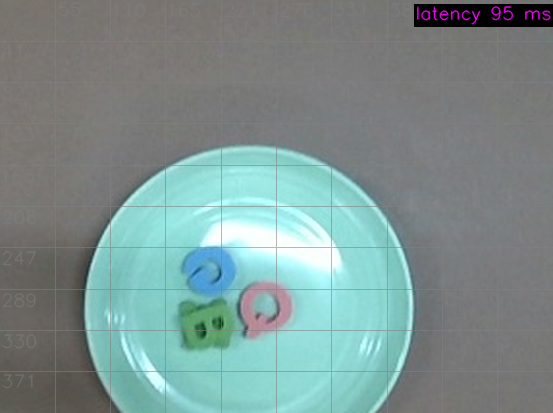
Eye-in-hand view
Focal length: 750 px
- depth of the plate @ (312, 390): 0.465 m
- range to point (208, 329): 0.453 m
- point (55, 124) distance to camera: 0.468 m
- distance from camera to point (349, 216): 0.466 m
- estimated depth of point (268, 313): 0.470 m
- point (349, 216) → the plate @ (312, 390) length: 0.111 m
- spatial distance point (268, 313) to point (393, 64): 0.173 m
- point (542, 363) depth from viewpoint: 0.488 m
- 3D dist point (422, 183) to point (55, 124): 0.234 m
